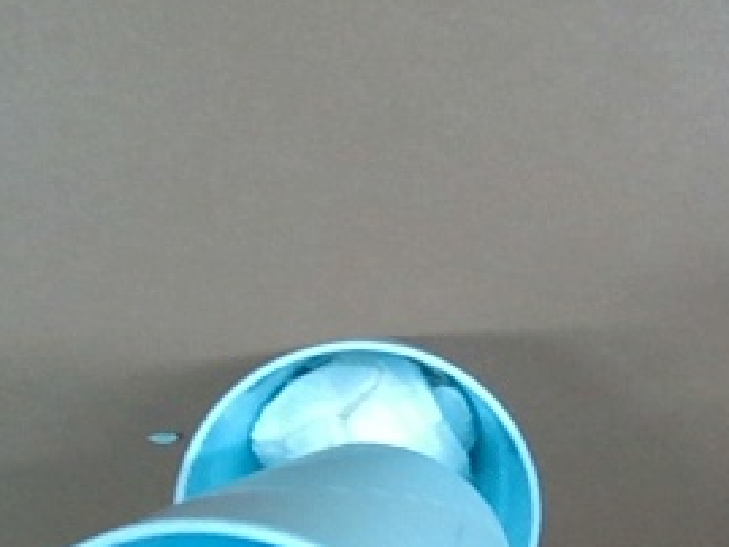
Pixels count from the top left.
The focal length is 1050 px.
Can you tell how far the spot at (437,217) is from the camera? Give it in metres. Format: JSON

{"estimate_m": 0.298}

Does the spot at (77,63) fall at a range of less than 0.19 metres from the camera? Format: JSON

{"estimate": false}

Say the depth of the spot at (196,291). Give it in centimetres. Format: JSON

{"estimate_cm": 30.4}

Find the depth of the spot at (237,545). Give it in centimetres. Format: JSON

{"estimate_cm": 19.4}

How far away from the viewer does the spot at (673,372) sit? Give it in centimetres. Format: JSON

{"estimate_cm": 29.7}

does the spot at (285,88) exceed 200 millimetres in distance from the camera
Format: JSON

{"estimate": true}

